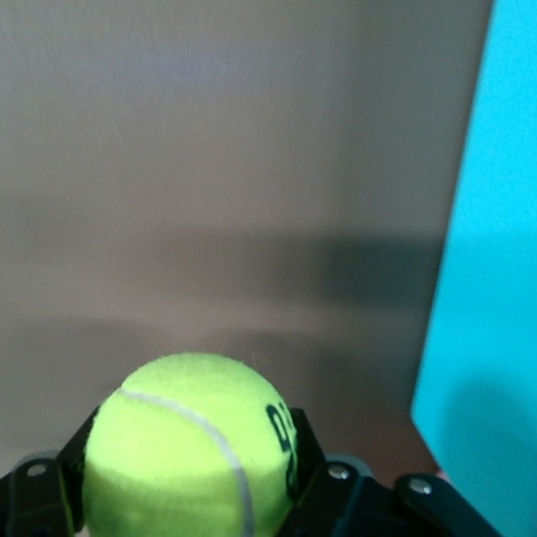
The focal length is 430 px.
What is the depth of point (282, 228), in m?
0.18
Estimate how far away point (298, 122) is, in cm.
17.1
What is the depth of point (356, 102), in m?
0.17
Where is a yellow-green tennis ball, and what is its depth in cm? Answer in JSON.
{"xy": [189, 453], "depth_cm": 10.4}
